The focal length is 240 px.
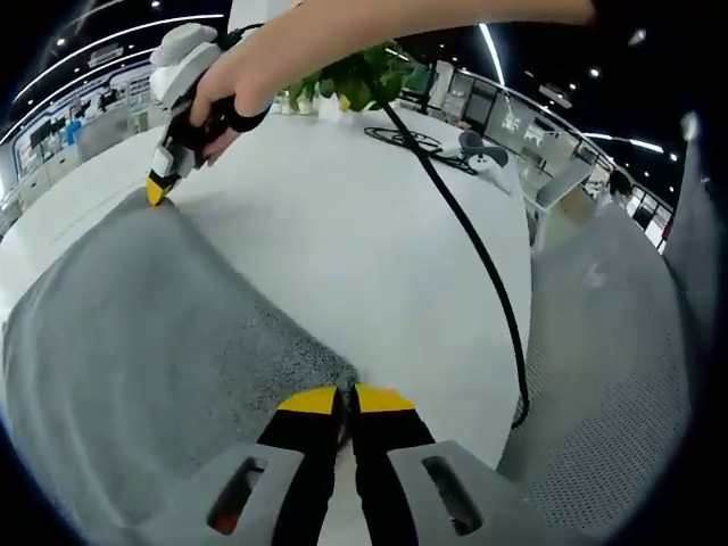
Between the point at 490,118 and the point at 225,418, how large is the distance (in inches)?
239.85

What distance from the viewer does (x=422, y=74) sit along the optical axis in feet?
4.182

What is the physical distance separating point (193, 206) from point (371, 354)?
25.0 cm

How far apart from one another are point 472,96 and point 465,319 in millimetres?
5958

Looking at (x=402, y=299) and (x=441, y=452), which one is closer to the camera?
(x=441, y=452)

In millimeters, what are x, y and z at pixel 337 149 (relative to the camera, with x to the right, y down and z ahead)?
(-35, -245, 416)

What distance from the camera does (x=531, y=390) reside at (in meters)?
0.148

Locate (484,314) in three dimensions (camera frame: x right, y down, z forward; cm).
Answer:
(11.7, 3.3, 19.6)

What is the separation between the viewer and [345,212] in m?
0.263

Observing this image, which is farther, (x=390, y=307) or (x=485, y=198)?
(x=485, y=198)

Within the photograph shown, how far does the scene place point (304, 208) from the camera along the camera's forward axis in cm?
25.3

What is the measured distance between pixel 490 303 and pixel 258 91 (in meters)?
0.266

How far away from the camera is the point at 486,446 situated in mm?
115

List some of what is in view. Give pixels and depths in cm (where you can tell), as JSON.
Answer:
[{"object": "grey towel", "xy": [148, 341]}, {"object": "white table", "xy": [364, 217], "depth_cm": 26.2}, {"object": "plant", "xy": [353, 80], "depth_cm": 44.9}, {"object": "black cable", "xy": [480, 250]}, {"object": "grey mesh chair", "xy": [620, 375]}]

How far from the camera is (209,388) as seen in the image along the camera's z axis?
10.6cm

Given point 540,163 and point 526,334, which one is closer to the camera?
point 526,334

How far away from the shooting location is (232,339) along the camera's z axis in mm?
128

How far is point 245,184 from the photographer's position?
274mm
